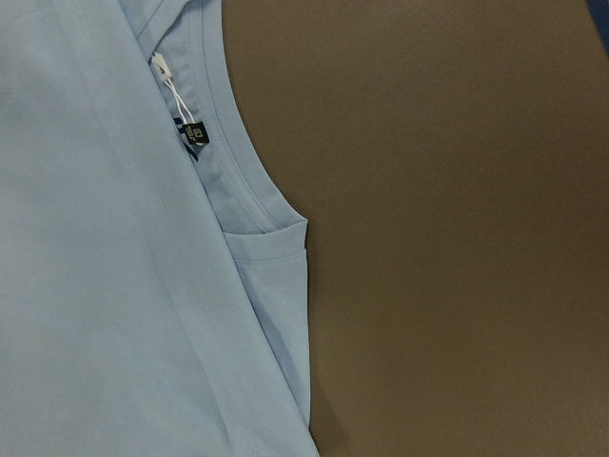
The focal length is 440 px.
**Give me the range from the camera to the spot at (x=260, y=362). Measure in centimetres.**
It's 27.7 centimetres away.

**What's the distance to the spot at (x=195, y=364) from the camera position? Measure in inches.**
The spot at (x=195, y=364) sits about 11.4 inches away.

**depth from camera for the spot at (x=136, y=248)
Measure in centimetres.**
The camera is 30.1 centimetres from the spot at (x=136, y=248).

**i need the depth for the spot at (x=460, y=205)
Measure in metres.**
Looks like 0.250 metres.

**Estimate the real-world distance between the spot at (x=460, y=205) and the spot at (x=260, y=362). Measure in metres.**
Around 0.154 metres.

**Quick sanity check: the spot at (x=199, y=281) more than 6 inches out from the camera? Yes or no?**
yes

